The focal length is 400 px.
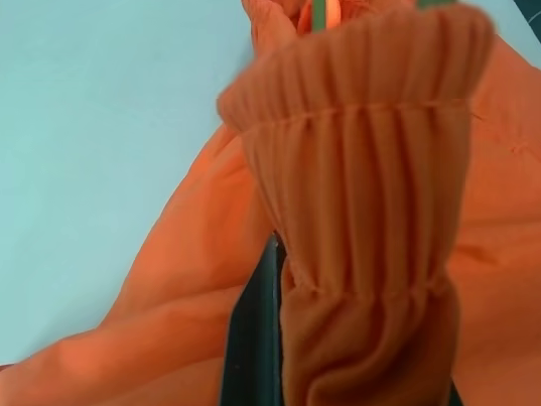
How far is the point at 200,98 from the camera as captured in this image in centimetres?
27.0

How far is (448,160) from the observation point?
0.071 meters

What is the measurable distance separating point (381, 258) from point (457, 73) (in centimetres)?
3.6

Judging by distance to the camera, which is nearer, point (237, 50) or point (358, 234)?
point (358, 234)

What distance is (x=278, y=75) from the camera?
77 mm

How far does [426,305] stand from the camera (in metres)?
0.068

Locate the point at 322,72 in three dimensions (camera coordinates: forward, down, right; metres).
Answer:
(0.072, -0.024, 0.009)

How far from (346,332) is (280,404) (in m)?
0.016

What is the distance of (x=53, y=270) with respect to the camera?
0.774ft

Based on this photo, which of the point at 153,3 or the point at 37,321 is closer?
the point at 37,321

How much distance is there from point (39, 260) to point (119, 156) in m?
0.081

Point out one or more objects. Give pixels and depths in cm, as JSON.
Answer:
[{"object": "gathered waistband", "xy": [362, 222], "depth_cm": 7.0}]

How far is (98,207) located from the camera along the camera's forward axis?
0.815 feet

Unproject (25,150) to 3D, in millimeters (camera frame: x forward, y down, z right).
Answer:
(273, -36, -170)

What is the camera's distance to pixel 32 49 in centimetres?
31.2

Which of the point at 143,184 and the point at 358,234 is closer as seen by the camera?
the point at 358,234

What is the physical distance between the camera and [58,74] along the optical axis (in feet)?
0.975

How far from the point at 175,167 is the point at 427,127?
20.2cm
